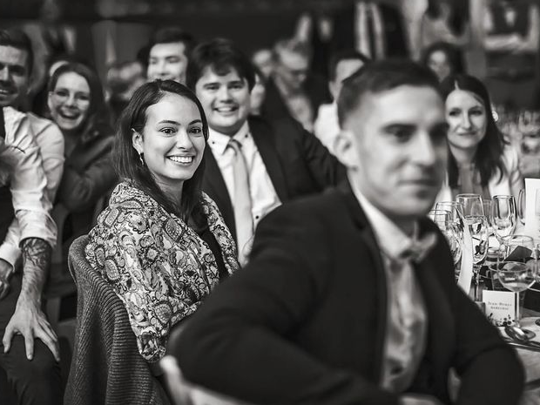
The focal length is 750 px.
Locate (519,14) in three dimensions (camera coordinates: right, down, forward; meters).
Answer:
(2.24, -1.69, 6.75)

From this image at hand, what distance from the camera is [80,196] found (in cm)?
305

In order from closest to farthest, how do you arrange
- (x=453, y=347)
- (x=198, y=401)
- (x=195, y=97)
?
(x=198, y=401) < (x=453, y=347) < (x=195, y=97)

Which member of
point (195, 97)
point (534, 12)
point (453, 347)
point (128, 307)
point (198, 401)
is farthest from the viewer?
point (534, 12)

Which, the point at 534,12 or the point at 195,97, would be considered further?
the point at 534,12

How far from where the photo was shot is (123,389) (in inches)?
74.9

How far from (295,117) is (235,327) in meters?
4.80

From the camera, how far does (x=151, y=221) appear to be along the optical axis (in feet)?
6.72

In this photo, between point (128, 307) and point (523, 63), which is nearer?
point (128, 307)

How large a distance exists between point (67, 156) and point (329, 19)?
536 cm

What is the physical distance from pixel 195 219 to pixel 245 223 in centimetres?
69

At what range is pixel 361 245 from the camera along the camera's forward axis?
1239mm

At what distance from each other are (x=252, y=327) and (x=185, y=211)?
48.4 inches

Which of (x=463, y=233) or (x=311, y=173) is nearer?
(x=463, y=233)

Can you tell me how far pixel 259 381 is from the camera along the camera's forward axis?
113 cm

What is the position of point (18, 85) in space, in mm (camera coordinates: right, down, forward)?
(-945, -439, 2824)

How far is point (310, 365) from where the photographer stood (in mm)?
1127

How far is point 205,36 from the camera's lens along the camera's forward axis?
9603mm

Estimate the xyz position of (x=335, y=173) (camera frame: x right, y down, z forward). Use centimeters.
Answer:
(30, -13, 339)

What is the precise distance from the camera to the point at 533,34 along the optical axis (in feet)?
22.0

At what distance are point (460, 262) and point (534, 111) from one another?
10.4 feet

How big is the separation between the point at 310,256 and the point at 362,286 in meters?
0.10

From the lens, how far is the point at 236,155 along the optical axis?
3169 millimetres
